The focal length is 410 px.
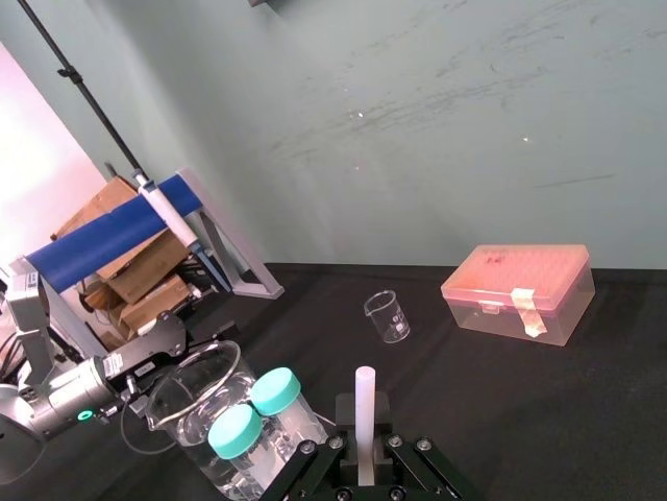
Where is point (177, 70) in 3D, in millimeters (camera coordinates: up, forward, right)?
(574, 1253, -492)

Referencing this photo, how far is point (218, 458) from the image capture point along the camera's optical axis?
0.342 meters

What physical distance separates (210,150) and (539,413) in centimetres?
135.6

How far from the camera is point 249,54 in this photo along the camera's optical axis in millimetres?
996

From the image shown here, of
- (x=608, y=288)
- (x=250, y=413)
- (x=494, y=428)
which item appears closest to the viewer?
(x=250, y=413)

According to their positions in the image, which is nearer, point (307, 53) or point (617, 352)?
point (617, 352)

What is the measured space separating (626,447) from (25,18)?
2.585 m

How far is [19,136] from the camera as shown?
2310mm

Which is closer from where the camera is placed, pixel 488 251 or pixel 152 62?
pixel 488 251

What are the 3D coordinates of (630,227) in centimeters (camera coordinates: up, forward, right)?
(4.8, 65.3, 47.0)

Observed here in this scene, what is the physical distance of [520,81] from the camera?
631 millimetres

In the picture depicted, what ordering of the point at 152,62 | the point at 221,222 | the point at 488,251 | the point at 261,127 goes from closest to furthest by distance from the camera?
the point at 488,251 → the point at 221,222 → the point at 261,127 → the point at 152,62

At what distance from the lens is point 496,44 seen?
62.2cm

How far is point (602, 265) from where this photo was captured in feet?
2.366

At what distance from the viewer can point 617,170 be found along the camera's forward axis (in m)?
0.616

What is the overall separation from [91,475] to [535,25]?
0.860m

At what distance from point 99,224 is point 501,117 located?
672 mm

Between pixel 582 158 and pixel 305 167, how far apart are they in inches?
26.84

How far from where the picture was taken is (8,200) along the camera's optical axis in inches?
90.81

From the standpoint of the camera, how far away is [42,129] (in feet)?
7.760

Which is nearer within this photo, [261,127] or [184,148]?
[261,127]

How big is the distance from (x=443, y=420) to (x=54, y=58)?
94.12 inches

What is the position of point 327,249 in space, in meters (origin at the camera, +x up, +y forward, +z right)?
(0.023, 1.312, -0.031)
